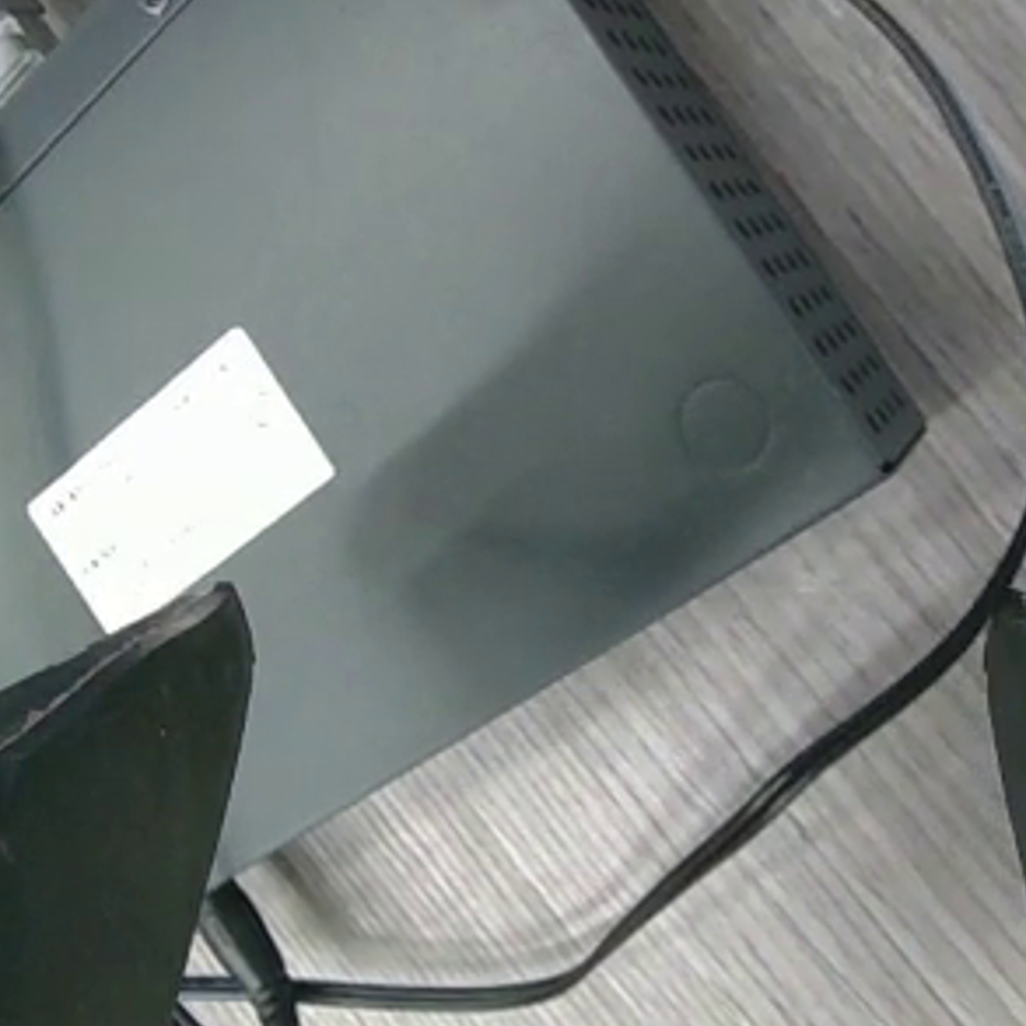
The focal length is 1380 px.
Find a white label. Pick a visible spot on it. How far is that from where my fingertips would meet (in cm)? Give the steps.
Where the fingertips would meet: at (616, 633), depth ≈ 14.9 cm
White label: at (211, 460), depth ≈ 17.4 cm
Forward = object depth - fingertip depth = 17.4 - 14.9 = 2.5 cm
Right of the fingertips ≈ -5.2 cm
Down from the fingertips ≈ -1.9 cm
Total distance = sqrt(forward^2 + right^2 + down^2) = sqrt(2.5^2 + (-5.2)^2 + (-1.9)^2) = 6.1 cm
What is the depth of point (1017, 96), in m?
0.16
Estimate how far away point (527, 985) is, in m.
0.21
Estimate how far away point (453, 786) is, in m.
0.20
